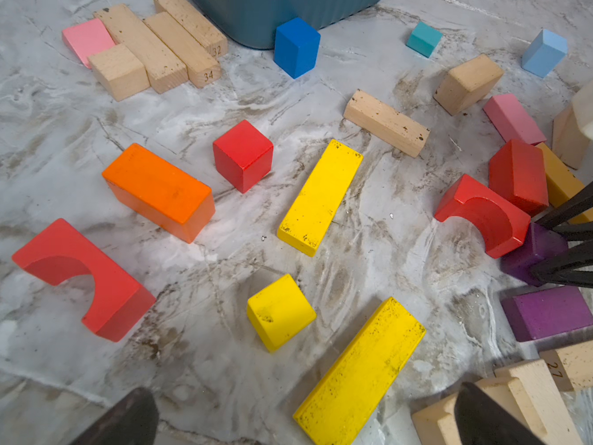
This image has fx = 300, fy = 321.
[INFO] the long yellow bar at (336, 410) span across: 31 millimeters
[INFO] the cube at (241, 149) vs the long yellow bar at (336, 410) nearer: The long yellow bar
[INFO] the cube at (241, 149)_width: 39 millimeters
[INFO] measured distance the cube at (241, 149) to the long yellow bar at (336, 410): 155 millimeters
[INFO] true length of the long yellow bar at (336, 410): 86 millimeters
